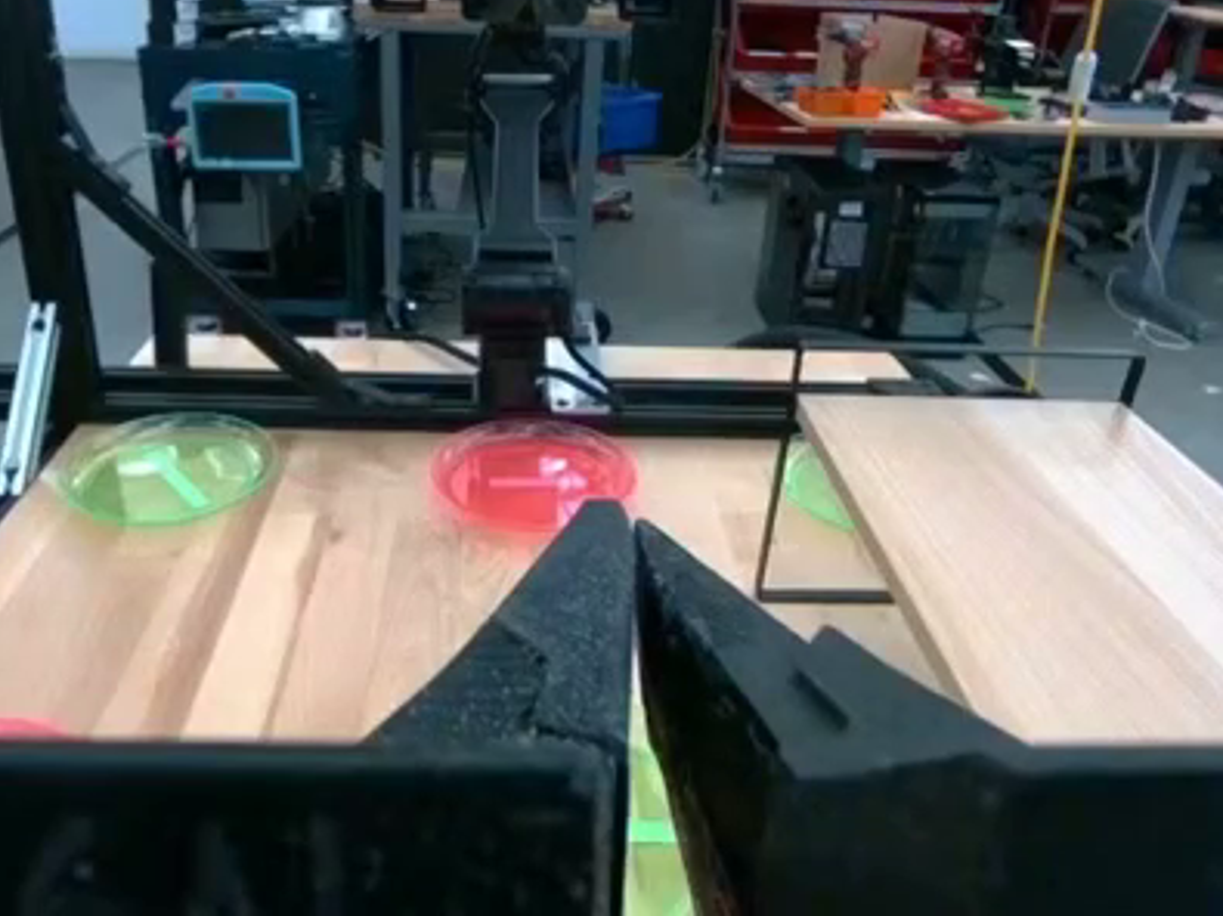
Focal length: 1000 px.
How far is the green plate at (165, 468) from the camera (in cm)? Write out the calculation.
True size ≈ 16.1 cm
Edges: (54, 470), (270, 470)
Size in pixels = 270 - 54 = 216 px
Distance = focal length × true size / size in pixels = 1000 × 16.1 / 216 = 74.5 cm
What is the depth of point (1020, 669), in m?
0.364
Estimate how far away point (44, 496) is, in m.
0.706
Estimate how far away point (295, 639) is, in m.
0.581
